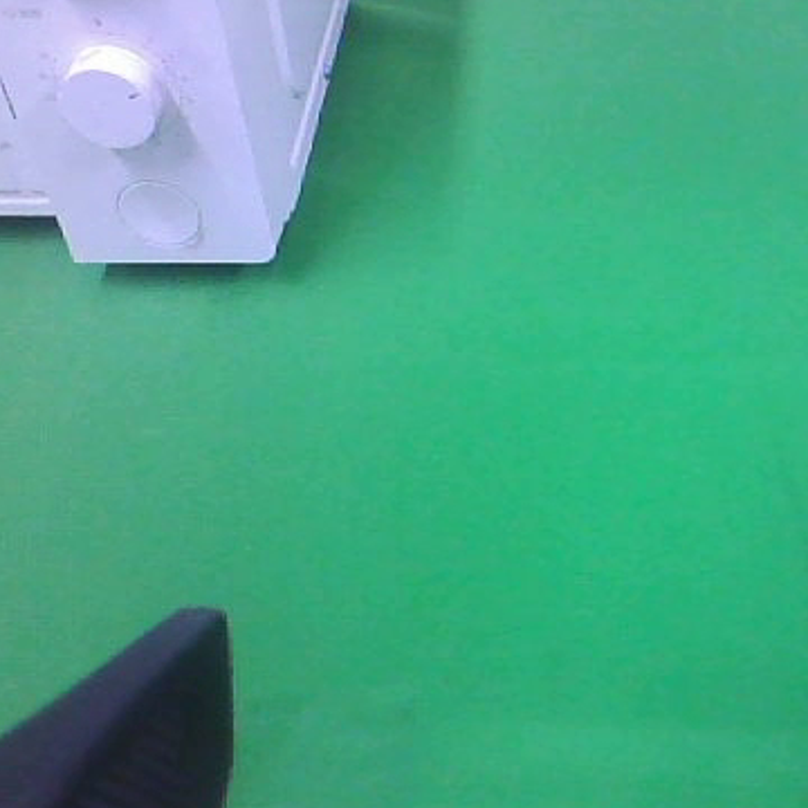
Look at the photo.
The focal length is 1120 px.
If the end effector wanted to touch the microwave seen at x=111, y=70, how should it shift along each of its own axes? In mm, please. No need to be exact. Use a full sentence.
Using the gripper's own axes, the move from the fingertips to the microwave is 161 millimetres left, 37 millimetres up and 345 millimetres forward.
